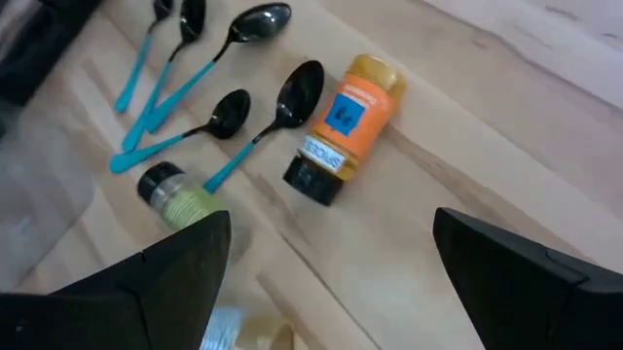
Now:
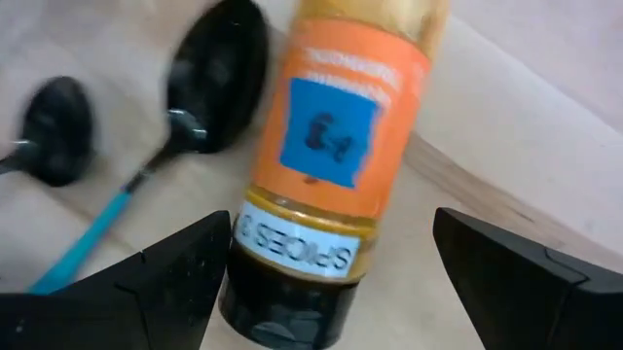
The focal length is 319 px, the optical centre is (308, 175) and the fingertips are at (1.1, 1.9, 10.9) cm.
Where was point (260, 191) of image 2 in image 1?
[314, 131]
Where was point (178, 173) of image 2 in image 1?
[276, 137]
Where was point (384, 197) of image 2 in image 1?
[362, 146]
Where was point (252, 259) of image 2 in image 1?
[303, 155]
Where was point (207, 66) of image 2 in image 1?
[297, 87]
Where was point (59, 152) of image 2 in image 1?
[230, 120]
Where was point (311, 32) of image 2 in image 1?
[349, 78]
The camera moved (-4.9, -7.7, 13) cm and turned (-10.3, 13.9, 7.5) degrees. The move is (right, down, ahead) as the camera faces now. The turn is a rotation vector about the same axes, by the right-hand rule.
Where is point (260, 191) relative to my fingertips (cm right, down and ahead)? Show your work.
Same point in image 1: (314, 131)
Lens distortion: small
Without the rotation = (314, 131) rotated by (10.3, -13.9, -7.5) degrees = (224, 73)
Disparity in y = 73 - 191 = -118 px
Pixels from centre = 73 - 175 = -102 px
Depth = (focal length * move down - pixels from centre * move ahead) / disparity = (319 * (-7.7) - (-102) * 13) / (-118) = (-2456.3 - (-1326)) / (-118) = -1130.3 / (-118) = 9.6 cm
Right of the camera = (x - centre x) * depth / focal length = (260 - 308) * 9.6 / 319 = -1.4 cm
Down from the camera = (y - centre y) * depth / focal length = (191 - 175) * 9.6 / 319 = 0.5 cm
From the fingertips = (right, down, depth) - fingertips = (-1.4, 0.5, 9.6) - (1.1, 1.9, 10.9) = (-2.5, -1.4, -1.3) cm
Is that point where the fingertips would close? maybe
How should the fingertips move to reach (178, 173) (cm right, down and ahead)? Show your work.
Same point in image 1: (276, 137)
Lens distortion: small
Without the rotation = (276, 137) rotated by (10.3, -13.9, -7.5) degrees = (182, 83)
Disparity in y = 83 - 173 = -90 px
Pixels from centre = 83 - 175 = -92 px
Depth = (focal length * move down - pixels from centre * move ahead) / disparity = (319 * (-7.7) - (-92) * 13) / (-90) = (-2456.3 - (-1196)) / (-90) = -1260.3 / (-90) = 14.0 cm
Right of the camera = (x - centre x) * depth / focal length = (178 - 308) * 14.0 / 319 = -5.7 cm
Down from the camera = (y - centre y) * depth / focal length = (173 - 175) * 14.0 / 319 = -0.1 cm
From the fingertips = (right, down, depth) - fingertips = (-5.7, -0.1, 14.0) - (1.1, 1.9, 10.9) = (-6.8, -2.0, 3.1) cm
Is that point where the fingertips would close? no
